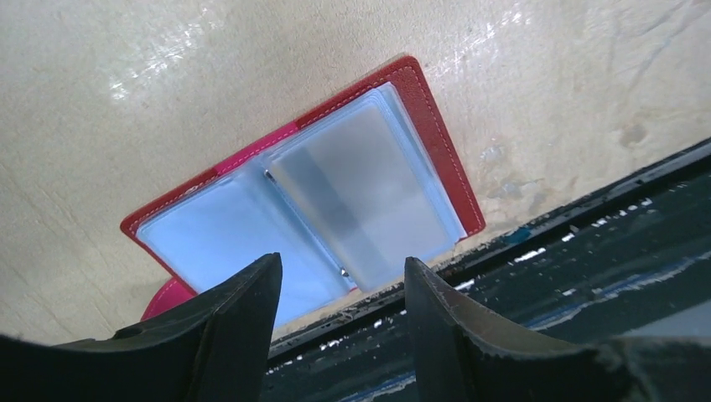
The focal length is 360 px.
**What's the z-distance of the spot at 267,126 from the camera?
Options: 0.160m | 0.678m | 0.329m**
0.160m

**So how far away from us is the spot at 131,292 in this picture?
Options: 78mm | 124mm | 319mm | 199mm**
199mm

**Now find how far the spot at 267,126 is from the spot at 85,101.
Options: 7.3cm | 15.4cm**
7.3cm

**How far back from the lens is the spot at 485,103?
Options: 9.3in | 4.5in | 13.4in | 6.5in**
6.5in

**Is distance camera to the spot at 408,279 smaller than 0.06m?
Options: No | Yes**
No

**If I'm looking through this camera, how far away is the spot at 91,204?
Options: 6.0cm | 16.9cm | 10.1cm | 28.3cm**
16.9cm

